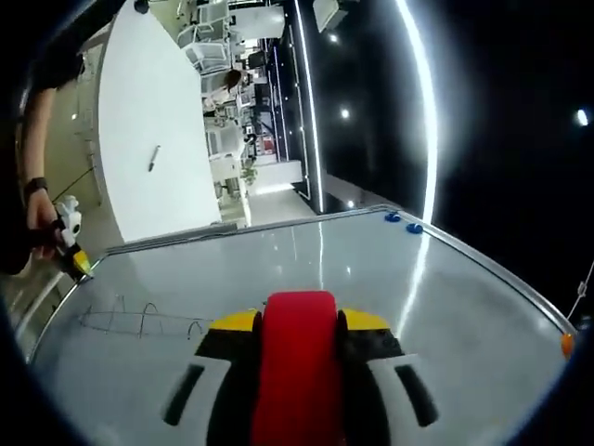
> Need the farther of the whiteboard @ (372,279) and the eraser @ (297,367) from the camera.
The whiteboard
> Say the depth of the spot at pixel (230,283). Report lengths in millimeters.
181mm
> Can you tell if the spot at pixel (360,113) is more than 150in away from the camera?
No
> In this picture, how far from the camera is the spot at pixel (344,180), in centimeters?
342.3cm
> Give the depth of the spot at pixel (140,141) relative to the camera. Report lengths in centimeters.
42.5cm
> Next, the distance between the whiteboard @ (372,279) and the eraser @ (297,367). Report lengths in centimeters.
12.0cm
